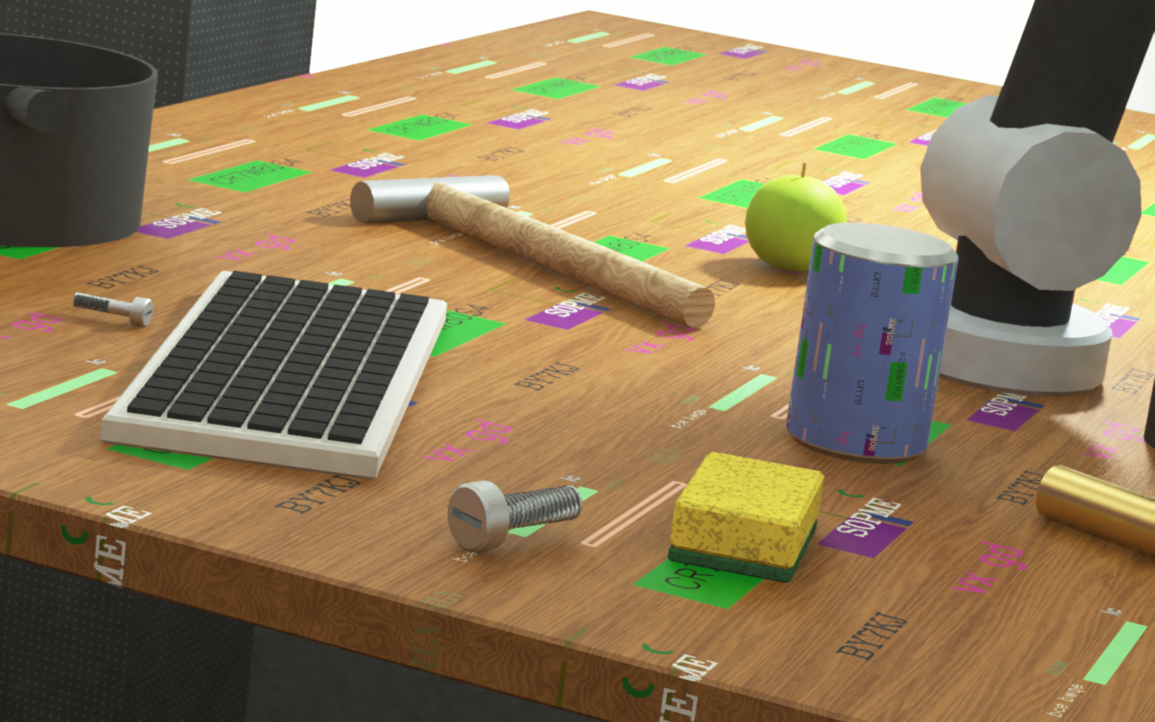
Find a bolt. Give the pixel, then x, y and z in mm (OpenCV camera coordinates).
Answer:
(499, 513), at (-34, 66, 1247)

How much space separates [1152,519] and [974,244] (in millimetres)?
325

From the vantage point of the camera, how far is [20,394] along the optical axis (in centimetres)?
139.9

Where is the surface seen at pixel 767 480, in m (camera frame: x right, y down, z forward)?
(0.087, 0.055, 1.318)

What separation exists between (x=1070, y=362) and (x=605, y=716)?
557 millimetres

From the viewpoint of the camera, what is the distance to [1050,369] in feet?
5.344

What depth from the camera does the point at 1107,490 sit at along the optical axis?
1.382 m

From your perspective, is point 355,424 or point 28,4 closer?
point 355,424

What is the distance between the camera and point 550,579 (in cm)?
123.7

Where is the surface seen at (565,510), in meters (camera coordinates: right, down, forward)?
(-0.005, 0.067, 1.282)

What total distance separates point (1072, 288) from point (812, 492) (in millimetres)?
376

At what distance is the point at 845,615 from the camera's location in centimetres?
124.0

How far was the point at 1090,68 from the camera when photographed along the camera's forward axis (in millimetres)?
1612

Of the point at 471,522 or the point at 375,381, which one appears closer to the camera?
the point at 471,522

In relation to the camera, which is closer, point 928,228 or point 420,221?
point 420,221

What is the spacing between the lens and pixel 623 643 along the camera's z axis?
1.173m

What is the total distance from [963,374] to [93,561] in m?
0.583

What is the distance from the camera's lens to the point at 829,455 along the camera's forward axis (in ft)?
4.815
